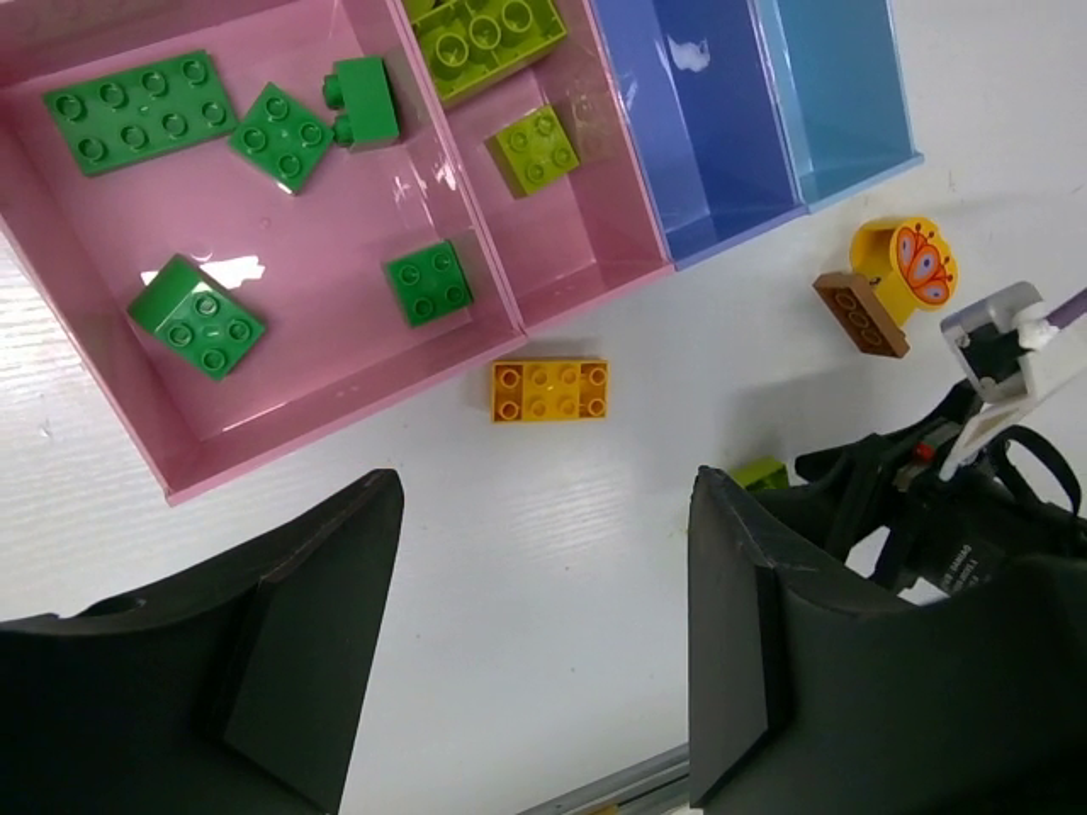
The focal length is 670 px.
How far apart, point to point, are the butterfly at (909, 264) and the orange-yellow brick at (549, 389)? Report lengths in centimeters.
23 cm.
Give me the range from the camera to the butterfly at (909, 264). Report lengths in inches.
15 in.
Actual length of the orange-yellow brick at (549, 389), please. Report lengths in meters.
0.06 m.
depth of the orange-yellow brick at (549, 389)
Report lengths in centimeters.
34 cm.
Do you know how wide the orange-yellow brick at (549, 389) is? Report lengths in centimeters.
3 cm.
